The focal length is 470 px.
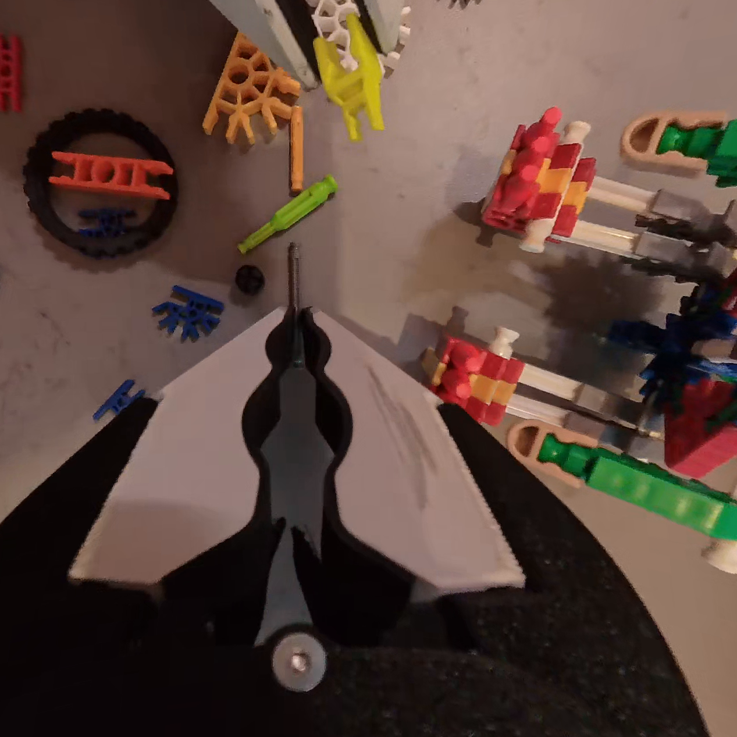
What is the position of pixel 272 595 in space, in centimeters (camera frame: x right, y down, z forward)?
(-3.6, 7.8, 15.8)

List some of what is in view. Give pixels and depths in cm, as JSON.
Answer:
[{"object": "lime rod", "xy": [288, 212], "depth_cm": 14.4}, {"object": "thin dark grey rod", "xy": [293, 276], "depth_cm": 14.9}, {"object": "black bead", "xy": [249, 278], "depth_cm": 14.0}, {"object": "multicoloured built model", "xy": [711, 348], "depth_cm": 13.0}]

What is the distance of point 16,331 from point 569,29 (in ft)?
0.666

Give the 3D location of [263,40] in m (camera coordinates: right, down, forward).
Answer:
(-0.021, -0.060, 0.083)

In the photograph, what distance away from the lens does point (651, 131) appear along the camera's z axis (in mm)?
102

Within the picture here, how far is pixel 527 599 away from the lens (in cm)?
6.6

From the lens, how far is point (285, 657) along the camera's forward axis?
5.3cm

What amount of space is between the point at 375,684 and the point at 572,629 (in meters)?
0.028

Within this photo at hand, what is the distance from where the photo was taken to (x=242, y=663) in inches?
1.96

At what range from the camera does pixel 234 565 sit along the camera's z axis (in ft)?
0.218

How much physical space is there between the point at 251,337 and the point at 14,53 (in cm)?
11.9

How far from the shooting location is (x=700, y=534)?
182 millimetres

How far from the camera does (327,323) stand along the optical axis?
12.3cm

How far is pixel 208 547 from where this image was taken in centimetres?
6.5
